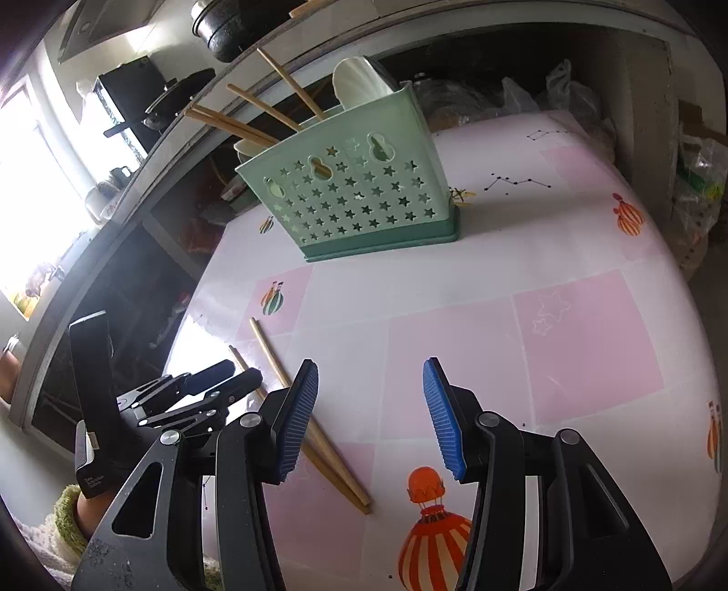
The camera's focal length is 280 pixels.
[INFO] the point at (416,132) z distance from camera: 0.18 meters
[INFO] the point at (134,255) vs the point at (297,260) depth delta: 0.68 meters
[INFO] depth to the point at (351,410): 0.19 meters
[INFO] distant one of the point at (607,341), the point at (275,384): the point at (275,384)
